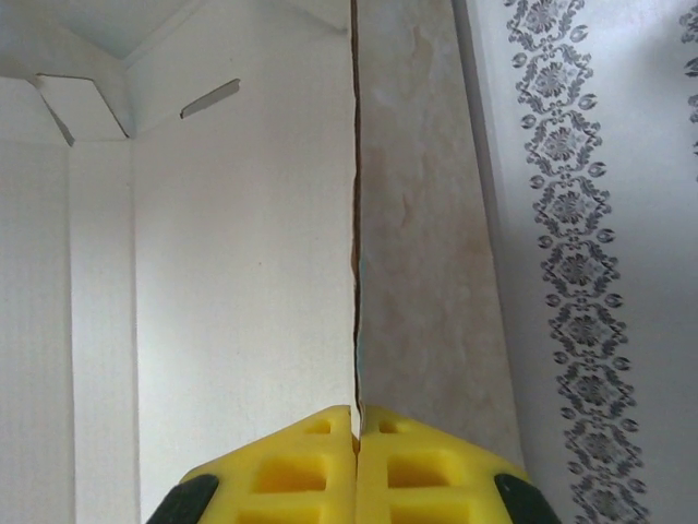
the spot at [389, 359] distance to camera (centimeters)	35
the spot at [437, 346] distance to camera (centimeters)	38
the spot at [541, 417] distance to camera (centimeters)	46
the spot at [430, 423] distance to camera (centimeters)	37
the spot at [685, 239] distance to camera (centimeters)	34
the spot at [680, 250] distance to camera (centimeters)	34
